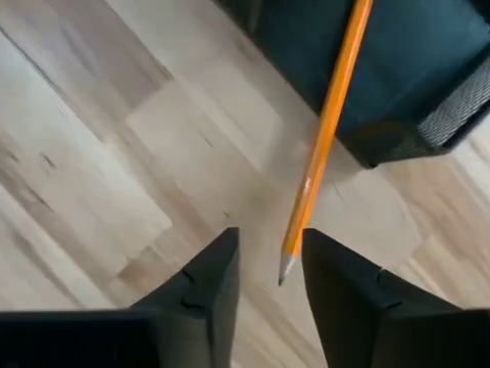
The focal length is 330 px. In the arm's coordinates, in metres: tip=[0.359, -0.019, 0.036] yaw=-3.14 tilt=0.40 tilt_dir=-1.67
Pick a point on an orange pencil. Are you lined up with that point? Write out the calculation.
Orange pencil: at (306, 194)
Going straight down, the gripper lands at: (263, 228)
Gap right in the image ~ 0.017 m
Gap up in the image ~ 0.015 m
Image right, in the arm's axes = (cos(yaw), sin(yaw)) = (cos(-3.14), sin(-3.14)) = (-1.000, -0.002)
Image up, in the arm's axes = (-sin(yaw), cos(yaw)) = (0.002, -1.000)
Move = gap right * image right + gap up * image up = 0.017 * (-1.000, -0.002) + 0.015 * (0.002, -1.000) = (-0.017, -0.015) m
Target = tip + move = (0.359, -0.019) + (-0.017, -0.015) = (0.342, -0.034) m
Distance to move = sqrt((-0.017)**2 + (-0.015)**2) = 0.023 m
Lined up (within 0.02 m)? 0.023 >= 0.02, so no
